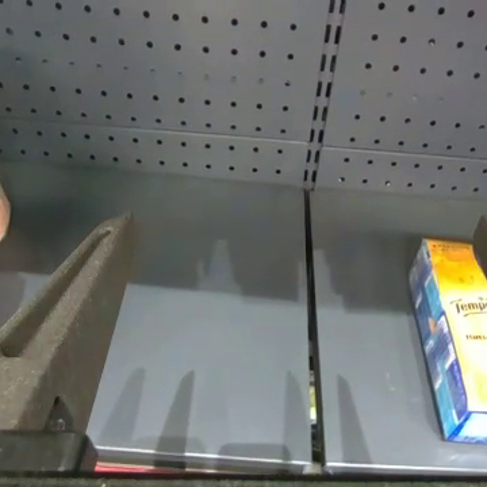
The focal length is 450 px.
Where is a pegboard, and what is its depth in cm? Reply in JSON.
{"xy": [150, 150], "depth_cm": 46.6}
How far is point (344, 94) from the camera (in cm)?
42.0
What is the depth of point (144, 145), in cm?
46.3
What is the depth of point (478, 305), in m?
0.315
